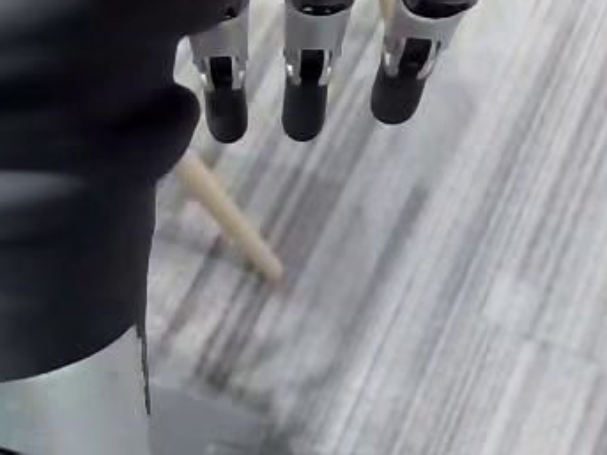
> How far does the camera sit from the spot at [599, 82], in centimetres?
60.4 centimetres.
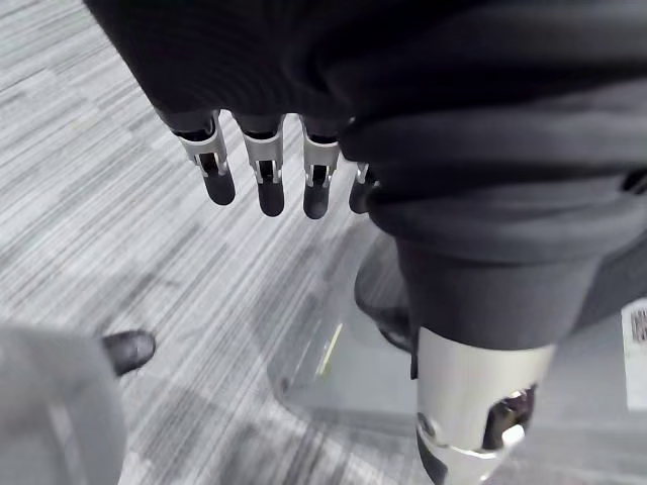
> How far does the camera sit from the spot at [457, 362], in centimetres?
6.5 centimetres.
